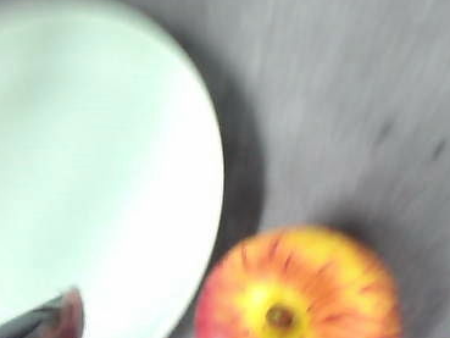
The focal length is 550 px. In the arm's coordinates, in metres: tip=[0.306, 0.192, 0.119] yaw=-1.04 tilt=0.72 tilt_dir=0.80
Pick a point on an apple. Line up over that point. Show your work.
Apple: pixel (298, 322)
Spot straight below the gripper: (305, 321)
Offset right in the image: about -0.002 m
Offset up in the image: about 0.000 m
Image right, in the arm's axes = (cos(yaw), sin(yaw)) = (cos(-1.04), sin(-1.04)) = (0.506, -0.862)
Image up, in the arm's axes = (-sin(yaw), cos(yaw)) = (0.862, 0.506)
Move = offset right * image right + offset up * image up = -0.002 * (0.506, -0.862) + 0.000 * (0.862, 0.506) = (-0.001, 0.002) m
New position = tip + move = (0.306, 0.192) + (-0.001, 0.002) = (0.305, 0.194) m
Length of the move = sqrt((-0.001)^2 + 0.002^2) = 0.002 m
Already lined up (within 0.02 m)? 0.002 < 0.02, so yes
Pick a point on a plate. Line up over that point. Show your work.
Plate: pixel (51, 160)
Spot straight below the gripper: (305, 321)
Offset right in the image: about -0.139 m
Offset up in the image: about 0.087 m
Image right, in the arm's axes = (cos(yaw), sin(yaw)) = (cos(-1.04), sin(-1.04)) = (0.506, -0.862)
Image up, in the arm's axes = (-sin(yaw), cos(yaw)) = (0.862, 0.506)
Move = offset right * image right + offset up * image up = -0.139 * (0.506, -0.862) + 0.087 * (0.862, 0.506) = (0.005, 0.164) m
New position = tip + move = (0.306, 0.192) + (0.005, 0.164) = (0.311, 0.356) m
Length of the move = sqrt(0.005^2 + 0.164^2) = 0.164 m
Already lined up (within 0.02 m)? 0.164 >= 0.02, so no
